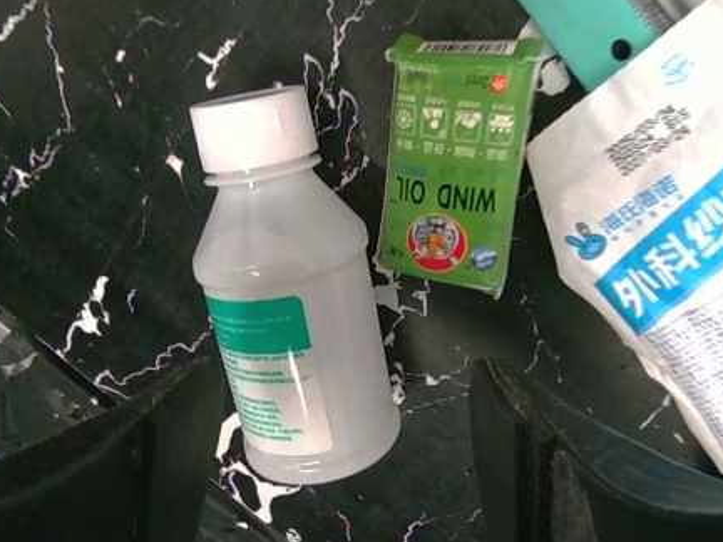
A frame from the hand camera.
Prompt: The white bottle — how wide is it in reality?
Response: 1.6 inches

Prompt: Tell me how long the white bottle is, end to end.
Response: 3.9 inches

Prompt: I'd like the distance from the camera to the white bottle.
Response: 6.1 inches

